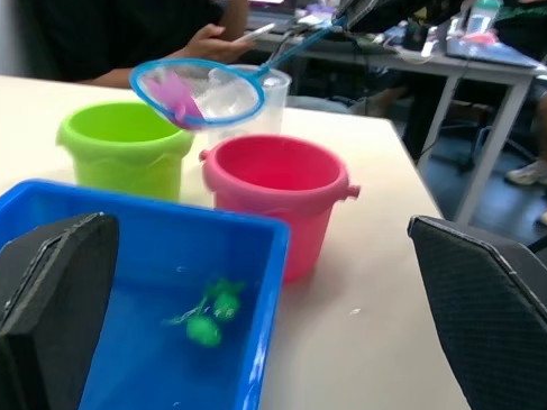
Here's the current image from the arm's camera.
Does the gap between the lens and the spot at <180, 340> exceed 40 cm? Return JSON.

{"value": false}

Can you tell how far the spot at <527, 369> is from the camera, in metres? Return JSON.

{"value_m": 0.066}

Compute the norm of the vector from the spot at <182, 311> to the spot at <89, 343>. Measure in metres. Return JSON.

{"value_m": 0.244}

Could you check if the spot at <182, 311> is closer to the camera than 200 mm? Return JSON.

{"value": false}

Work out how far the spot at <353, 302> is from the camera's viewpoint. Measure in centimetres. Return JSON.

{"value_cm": 36.8}

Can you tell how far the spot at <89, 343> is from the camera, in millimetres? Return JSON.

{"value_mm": 78}

